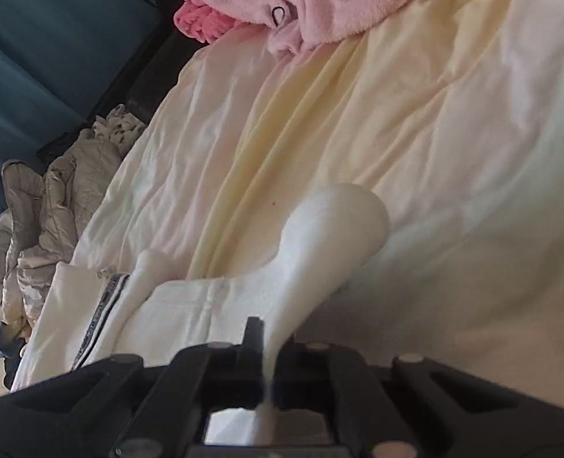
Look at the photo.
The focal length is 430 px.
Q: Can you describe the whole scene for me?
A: A black gripper is at a white piece of clothing, part of which is bunched upward, on a softly coloured, wrinkled sheet. A pink fluffy item lies at the top of the view. On the left are a crumpled grey puffy garment and dark blue fabric.
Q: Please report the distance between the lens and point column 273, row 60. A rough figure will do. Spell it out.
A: Forty-eight centimetres.
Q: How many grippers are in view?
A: Just one.
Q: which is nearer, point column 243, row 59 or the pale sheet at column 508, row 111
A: The pale sheet at column 508, row 111.
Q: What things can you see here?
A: There is a pastel sheet, a white garment, a pink fluffy item, a grey puffy garment, a blue curtain-like fabric and a black gripper.
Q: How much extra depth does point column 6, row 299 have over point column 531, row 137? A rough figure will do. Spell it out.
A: Eighty-five centimetres.
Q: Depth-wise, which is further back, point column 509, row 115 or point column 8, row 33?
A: Point column 8, row 33.
